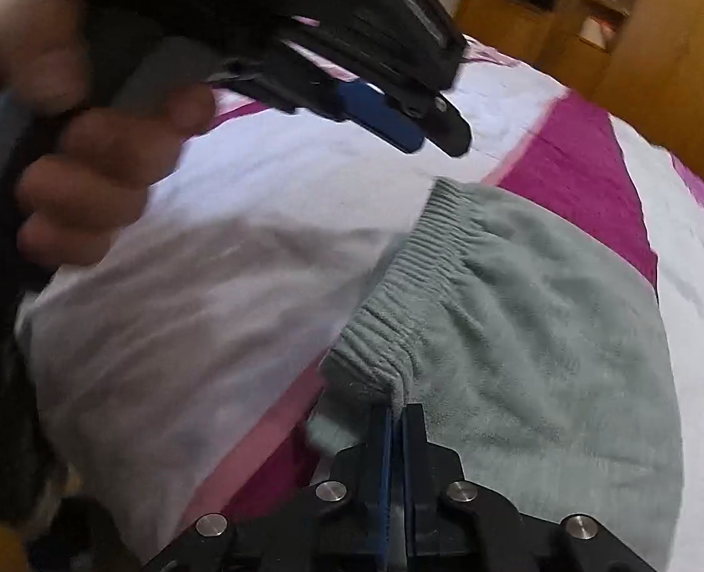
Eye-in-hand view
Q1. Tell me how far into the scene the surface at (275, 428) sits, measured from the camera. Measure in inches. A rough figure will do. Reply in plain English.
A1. The surface at (275, 428) lies at roughly 6in from the camera.

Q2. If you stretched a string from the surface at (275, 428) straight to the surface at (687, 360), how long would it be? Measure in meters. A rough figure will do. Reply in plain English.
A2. In the real scene, the surface at (275, 428) and the surface at (687, 360) are separated by 0.30m, point to point.

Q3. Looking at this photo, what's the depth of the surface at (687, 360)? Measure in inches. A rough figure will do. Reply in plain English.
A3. From where the picture was taken, the surface at (687, 360) is about 8in away.

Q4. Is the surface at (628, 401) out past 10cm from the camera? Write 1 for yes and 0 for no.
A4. 1

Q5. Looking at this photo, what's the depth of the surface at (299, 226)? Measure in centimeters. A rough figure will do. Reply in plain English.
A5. The distance between the lens and the surface at (299, 226) is 22cm.

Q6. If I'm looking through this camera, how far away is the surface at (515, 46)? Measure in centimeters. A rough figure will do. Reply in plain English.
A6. The surface at (515, 46) lies at roughly 257cm from the camera.

